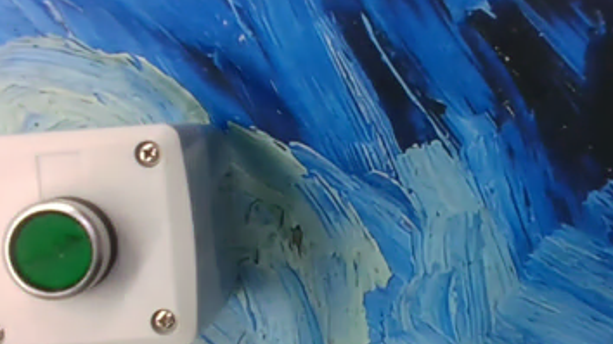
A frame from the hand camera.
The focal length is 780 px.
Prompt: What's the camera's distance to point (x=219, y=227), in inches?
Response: 11.2 in

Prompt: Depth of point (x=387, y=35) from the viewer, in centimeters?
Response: 29.4 cm

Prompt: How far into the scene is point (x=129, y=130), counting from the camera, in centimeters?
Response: 23.6 cm

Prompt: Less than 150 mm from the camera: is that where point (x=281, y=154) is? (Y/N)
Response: N

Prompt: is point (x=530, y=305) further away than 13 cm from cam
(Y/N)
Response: Y

